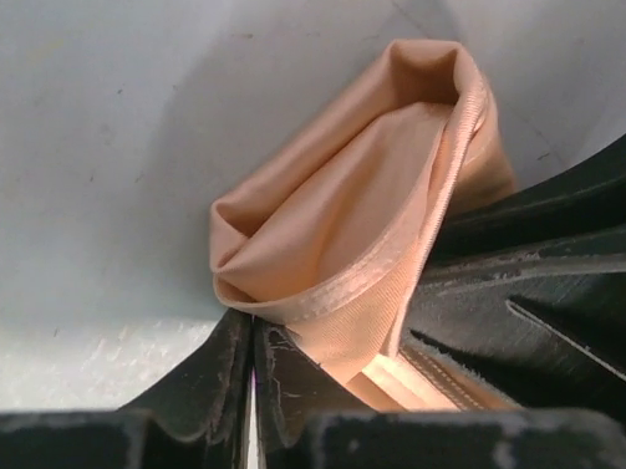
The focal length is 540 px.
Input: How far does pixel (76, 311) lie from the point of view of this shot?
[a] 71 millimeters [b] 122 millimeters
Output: [b]
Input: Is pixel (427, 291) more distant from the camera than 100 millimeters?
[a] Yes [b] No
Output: [a]
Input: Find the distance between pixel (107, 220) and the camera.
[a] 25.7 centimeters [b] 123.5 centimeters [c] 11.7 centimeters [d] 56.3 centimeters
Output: [c]
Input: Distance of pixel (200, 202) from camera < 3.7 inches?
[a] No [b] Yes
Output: [a]
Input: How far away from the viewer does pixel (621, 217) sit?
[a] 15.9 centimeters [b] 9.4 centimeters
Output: [a]
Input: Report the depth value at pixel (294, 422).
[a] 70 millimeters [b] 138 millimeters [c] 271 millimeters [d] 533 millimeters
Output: [a]
